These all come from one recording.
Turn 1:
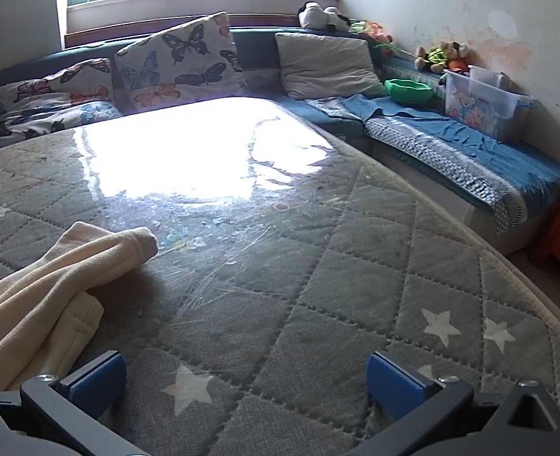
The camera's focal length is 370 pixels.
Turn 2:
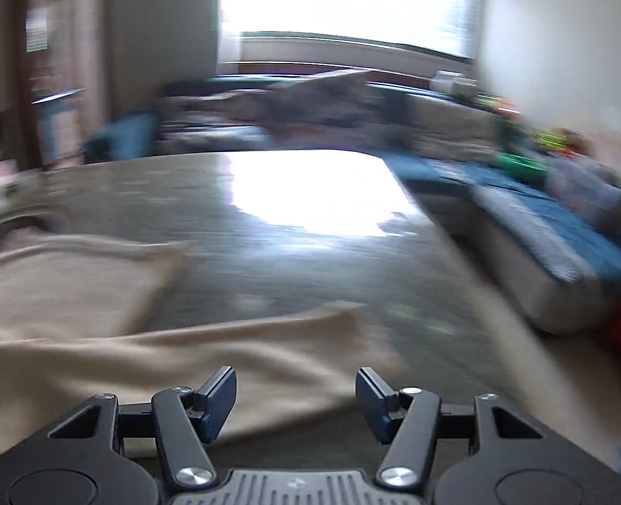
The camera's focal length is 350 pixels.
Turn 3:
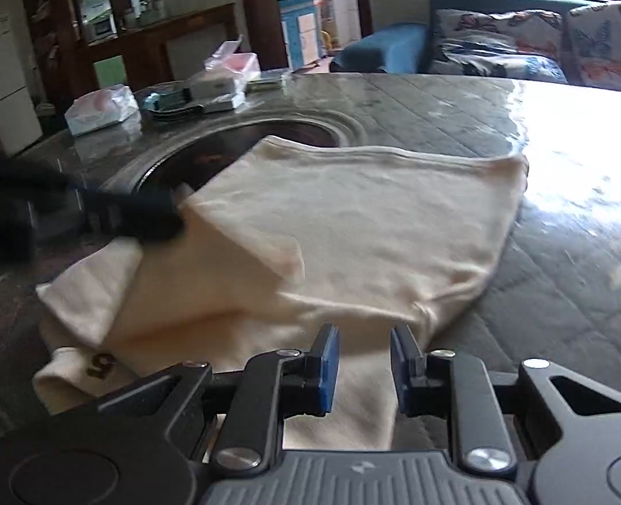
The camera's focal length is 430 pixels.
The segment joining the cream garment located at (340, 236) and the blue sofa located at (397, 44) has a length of 149 centimetres.
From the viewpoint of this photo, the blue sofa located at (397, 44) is 150 centimetres away.
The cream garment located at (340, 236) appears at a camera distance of 29 centimetres.
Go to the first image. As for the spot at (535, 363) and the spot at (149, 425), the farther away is the spot at (535, 363).
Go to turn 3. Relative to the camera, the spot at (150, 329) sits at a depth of 21 centimetres.
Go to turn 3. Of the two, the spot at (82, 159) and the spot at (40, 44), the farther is the spot at (40, 44).
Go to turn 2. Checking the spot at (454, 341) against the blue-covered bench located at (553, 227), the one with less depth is the spot at (454, 341).
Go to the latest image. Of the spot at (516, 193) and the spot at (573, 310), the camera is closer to the spot at (573, 310).
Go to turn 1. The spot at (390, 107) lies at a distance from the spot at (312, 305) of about 177 centimetres.
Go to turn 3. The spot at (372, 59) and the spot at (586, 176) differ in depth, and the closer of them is the spot at (586, 176).
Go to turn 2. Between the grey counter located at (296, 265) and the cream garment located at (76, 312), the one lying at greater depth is the grey counter.
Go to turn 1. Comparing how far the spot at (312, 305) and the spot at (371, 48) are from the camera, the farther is the spot at (371, 48).
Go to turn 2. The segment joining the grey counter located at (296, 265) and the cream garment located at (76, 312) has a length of 20 centimetres.
